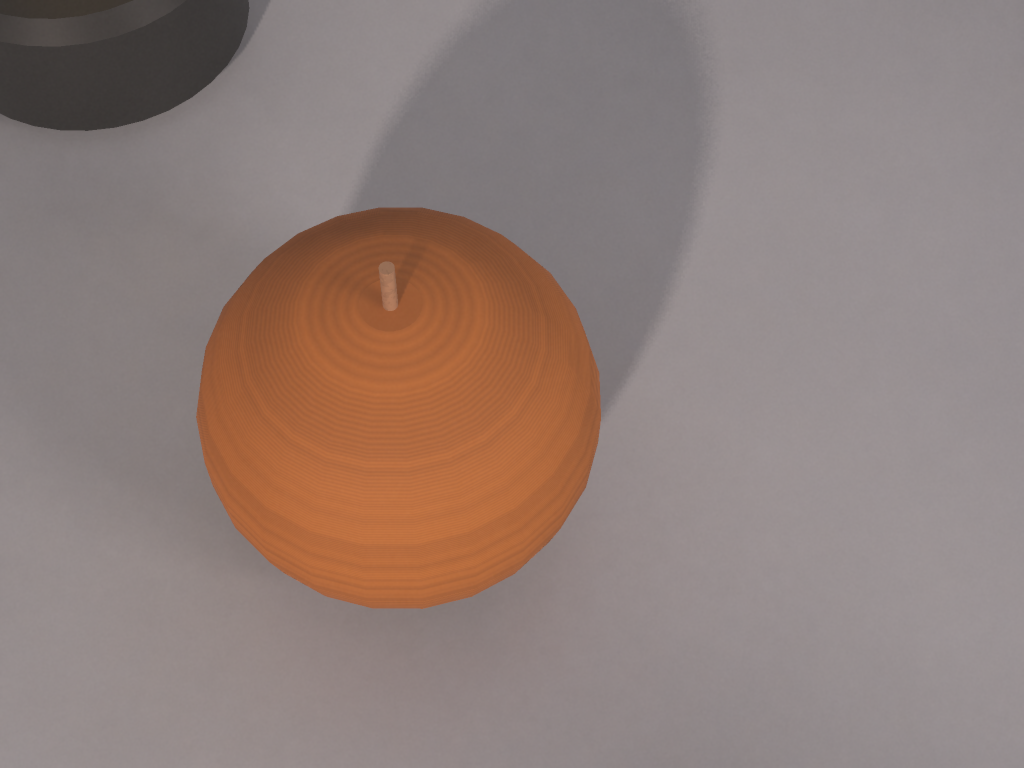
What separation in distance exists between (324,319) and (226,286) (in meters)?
0.088

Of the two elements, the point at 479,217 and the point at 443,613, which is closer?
the point at 443,613

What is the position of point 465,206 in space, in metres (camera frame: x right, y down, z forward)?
(-0.010, -0.040, 0.335)

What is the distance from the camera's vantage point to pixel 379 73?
1.165ft

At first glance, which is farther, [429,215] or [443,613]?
[443,613]

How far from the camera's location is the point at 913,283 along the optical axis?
0.326 m

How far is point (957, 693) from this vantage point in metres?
0.278

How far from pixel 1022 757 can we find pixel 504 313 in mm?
126

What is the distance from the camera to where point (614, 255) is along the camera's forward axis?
0.329 meters

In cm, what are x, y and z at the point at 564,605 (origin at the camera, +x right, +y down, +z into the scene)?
(1.0, 4.2, 28.6)

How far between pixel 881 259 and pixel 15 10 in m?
0.193

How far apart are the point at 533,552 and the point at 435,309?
0.157 feet

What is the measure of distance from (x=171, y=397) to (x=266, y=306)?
0.229ft

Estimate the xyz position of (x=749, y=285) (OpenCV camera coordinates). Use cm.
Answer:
(5.1, -2.1, 32.5)

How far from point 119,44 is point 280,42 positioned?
0.162ft

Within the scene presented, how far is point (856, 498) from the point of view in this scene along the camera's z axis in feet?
0.981

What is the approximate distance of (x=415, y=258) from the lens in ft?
0.813

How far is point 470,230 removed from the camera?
25.8 cm

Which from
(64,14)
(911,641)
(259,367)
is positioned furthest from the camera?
(64,14)

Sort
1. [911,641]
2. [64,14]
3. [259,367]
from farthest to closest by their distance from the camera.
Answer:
[64,14]
[911,641]
[259,367]

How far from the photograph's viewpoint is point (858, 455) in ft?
0.997

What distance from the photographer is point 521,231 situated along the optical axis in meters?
0.332

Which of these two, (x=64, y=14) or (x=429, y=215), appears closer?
(x=429, y=215)
